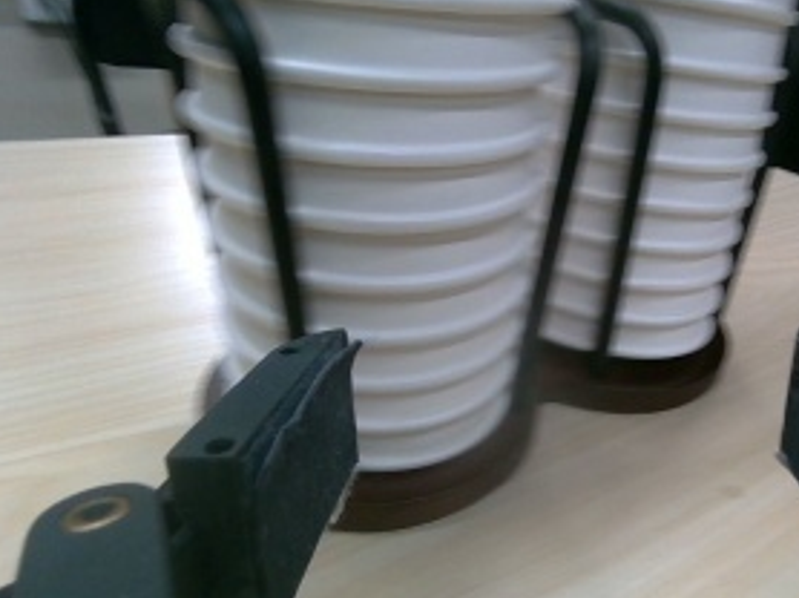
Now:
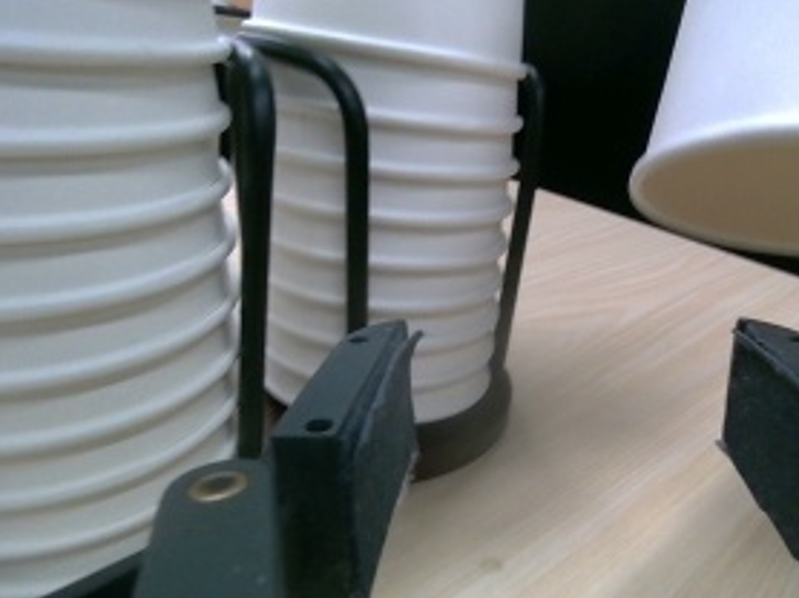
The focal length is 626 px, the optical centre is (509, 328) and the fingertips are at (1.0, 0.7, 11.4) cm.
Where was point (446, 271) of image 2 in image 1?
[700, 216]
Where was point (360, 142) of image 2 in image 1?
[654, 89]
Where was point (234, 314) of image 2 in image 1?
[533, 246]
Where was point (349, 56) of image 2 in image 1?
[657, 5]
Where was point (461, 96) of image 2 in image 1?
[740, 43]
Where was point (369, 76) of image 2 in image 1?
[672, 24]
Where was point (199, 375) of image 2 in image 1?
[500, 300]
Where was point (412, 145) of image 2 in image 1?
[693, 92]
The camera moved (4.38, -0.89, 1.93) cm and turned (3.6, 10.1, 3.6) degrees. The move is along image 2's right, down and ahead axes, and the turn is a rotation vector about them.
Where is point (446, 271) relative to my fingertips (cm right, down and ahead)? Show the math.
In image 1: (700, 216)
Lens distortion: small
Corrected for the turn = (700, 216) rotated by (-3.6, -10.1, -3.6) degrees = (577, 252)
Disparity in x = 577 − 446 = 131 px
Pixels from centre = 577 − 509 = 68 px
Depth = (focal length × move right − pixels from centre × move ahead) / disparity = (626 × 4.38 − 68 × 1.93) / 131 = (2741.88 − 131.24) / 131 = 2610.64 / 131 = 19.9 cm
Right of the camera = (x − centre x) × depth / focal length = (446 − 509) × 19.9 / 626 = -2.0 cm
Down from the camera = (y − centre y) × depth / focal length = (271 − 328) × 19.9 / 626 = -1.8 cm
Offset = (right, down, depth) − fingertips = (-2.0, -1.8, 19.9) − (1.0, 0.7, 11.4) = (-3.0, -2.5, 8.5) cm
Would closing now pinch that exact spot? no
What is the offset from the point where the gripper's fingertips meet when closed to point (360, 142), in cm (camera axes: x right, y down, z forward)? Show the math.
In image 1: (654, 89)
Lens distortion: small
Corrected for the turn = (654, 89) rotated by (-3.6, -10.1, -3.6) degrees = (526, 133)
Disparity in x = 526 − 360 = 166 px
Pixels from centre = 526 − 509 = 17 px
Depth = (focal length × move right − pixels from centre × move ahead) / disparity = (626 × 4.38 − 17 × 1.93) / 166 = (2741.88 − 32.81) / 166 = 2709.07 / 166 = 16.3 cm
Right of the camera = (x − centre x) × depth / focal length = (360 − 509) × 16.3 / 626 = -3.9 cm
Down from the camera = (y − centre y) × depth / focal length = (142 − 328) × 16.3 / 626 = -4.8 cm
Offset = (right, down, depth) − fingertips = (-3.9, -4.8, 16.3) − (1.0, 0.7, 11.4) = (-4.9, -5.5, 4.9) cm
Would closing now pinch that exact spot? no
